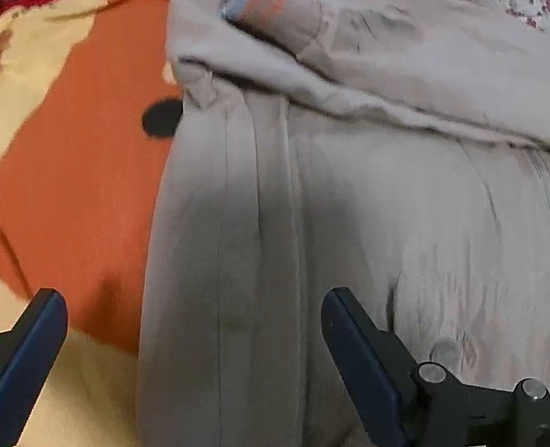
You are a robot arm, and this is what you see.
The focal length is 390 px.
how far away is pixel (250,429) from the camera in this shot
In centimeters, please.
Close to 12 cm.
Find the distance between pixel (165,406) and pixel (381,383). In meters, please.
~0.08 m
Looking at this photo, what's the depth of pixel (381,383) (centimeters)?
It's 8 cm away.
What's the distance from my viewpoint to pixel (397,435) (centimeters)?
That's 7 cm.
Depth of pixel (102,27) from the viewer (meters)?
It's roughly 0.26 m from the lens.
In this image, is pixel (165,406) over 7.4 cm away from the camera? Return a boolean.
true
